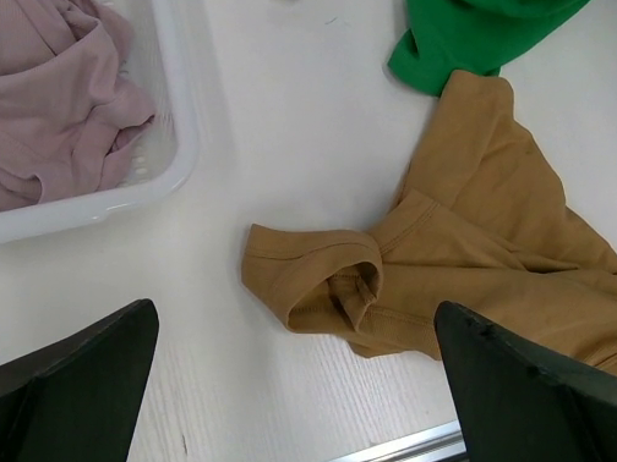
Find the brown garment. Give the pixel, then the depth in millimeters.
<490, 262>, 358mm
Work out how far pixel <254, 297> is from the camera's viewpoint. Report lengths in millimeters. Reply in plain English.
About 373mm.
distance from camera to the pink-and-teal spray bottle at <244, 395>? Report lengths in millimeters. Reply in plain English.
I can't answer that: there isn't a pink-and-teal spray bottle in the photo.
